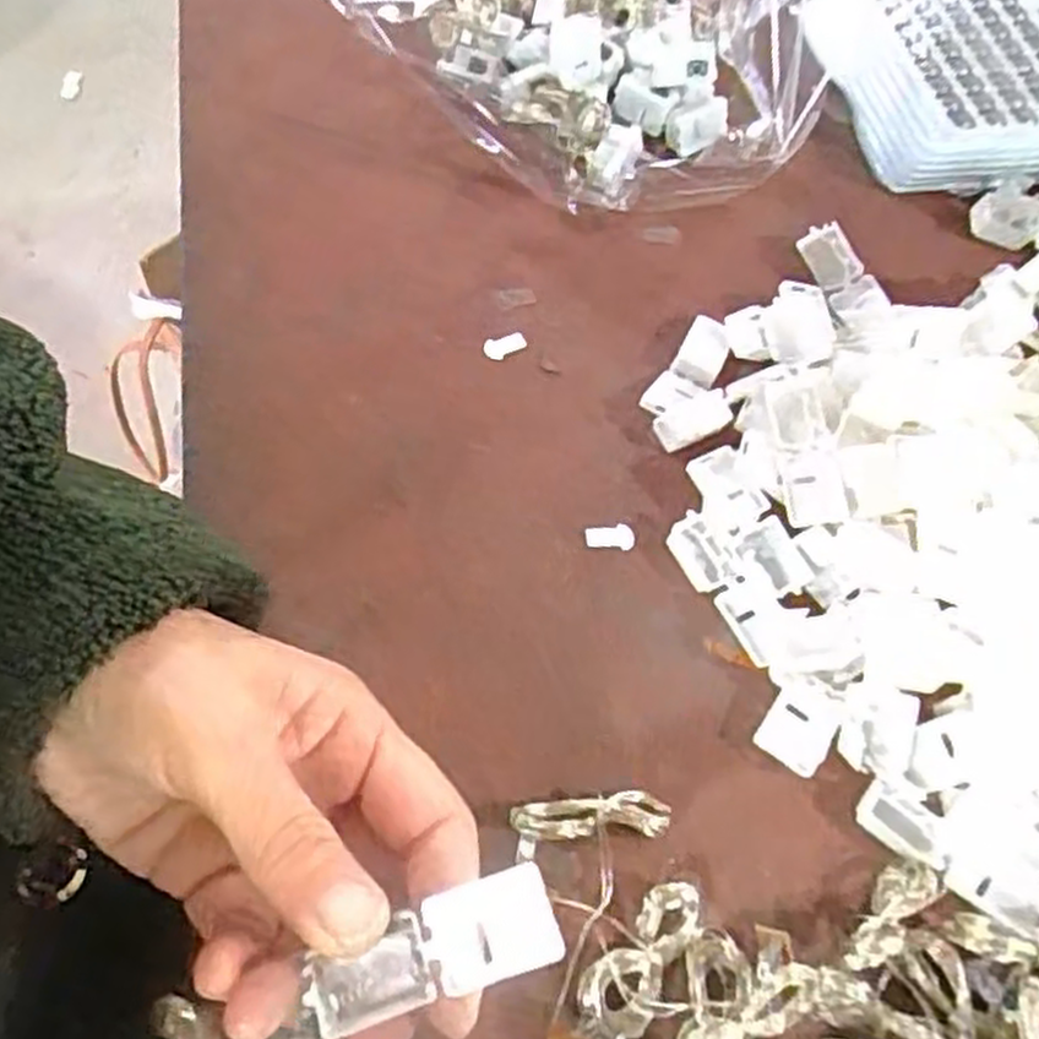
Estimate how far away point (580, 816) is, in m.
0.277
